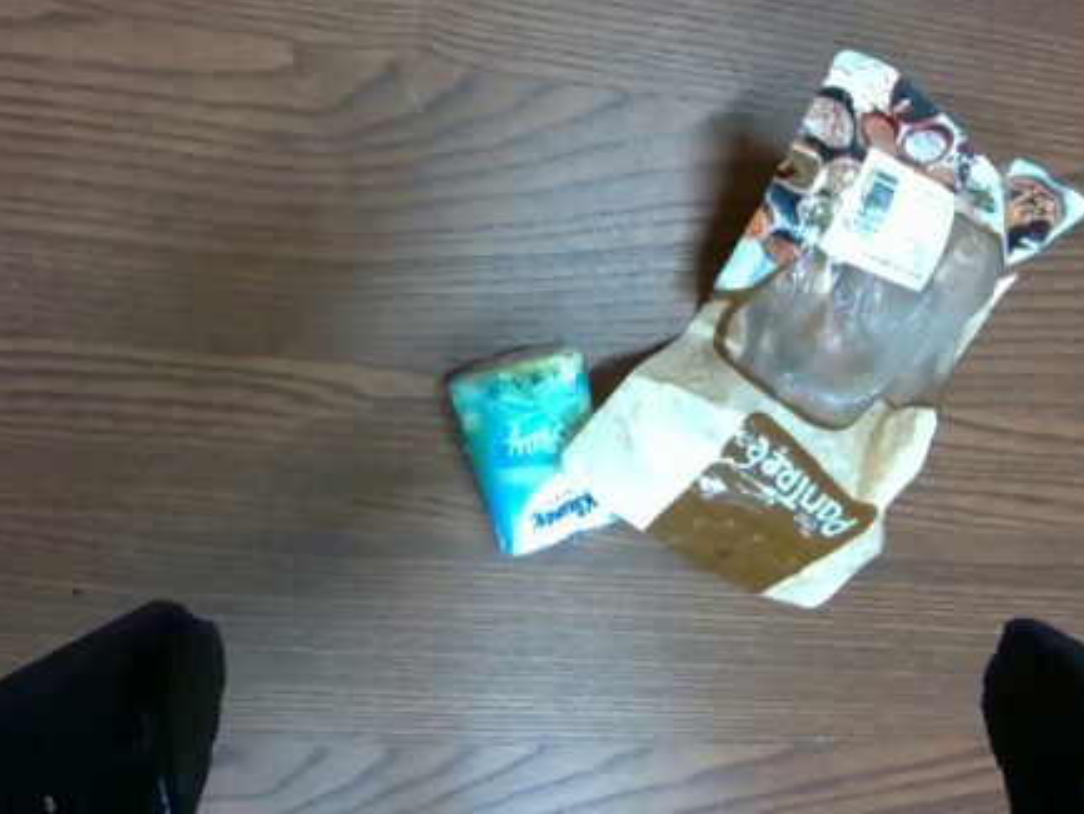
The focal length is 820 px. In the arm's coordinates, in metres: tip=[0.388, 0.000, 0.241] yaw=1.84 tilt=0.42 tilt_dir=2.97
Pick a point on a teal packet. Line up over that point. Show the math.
Teal packet: pixel (519, 391)
Where the gripper would land: (487, 413)
Gap right in the picture: about 0.013 m
Gap up in the picture: about 0.008 m
Picture right, in the arm's axes = (cos(yaw), sin(yaw)) = (cos(1.84), sin(1.84)) = (-0.266, 0.964)
Picture up, in the arm's axes = (-sin(yaw), cos(yaw)) = (-0.964, -0.266)
Move = gap right * picture right + gap up * picture up = 0.013 * (-0.266, 0.964) + 0.008 * (-0.964, -0.266) = (-0.011, 0.010) m
Target = tip + move = (0.388, 0.000) + (-0.011, 0.010) = (0.377, 0.010) m
Length of the move = sqrt((-0.011)^2 + 0.010^2) = 0.015 m
Lined up before moving (within 0.02 m)? 0.015 < 0.02, so yes
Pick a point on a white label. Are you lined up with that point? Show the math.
White label: pixel (884, 236)
Where the gripper would land: (487, 413)
Gap right in the picture: about 0.142 m
Gap up in the picture: about 0.067 m
Picture right, in the arm's axes = (cos(yaw), sin(yaw)) = (cos(1.84), sin(1.84)) = (-0.266, 0.964)
Picture up, in the arm's axes = (-sin(yaw), cos(yaw)) = (-0.964, -0.266)
Move = gap right * picture right + gap up * picture up = 0.142 * (-0.266, 0.964) + 0.067 * (-0.964, -0.266) = (-0.102, 0.119) m
Target = tip + move = (0.388, 0.000) + (-0.102, 0.119) = (0.286, 0.119) m
Length of the move = sqrt((-0.102)^2 + 0.119^2) = 0.157 m
Lined up (within 0.02 m)? 0.157 >= 0.02, so no
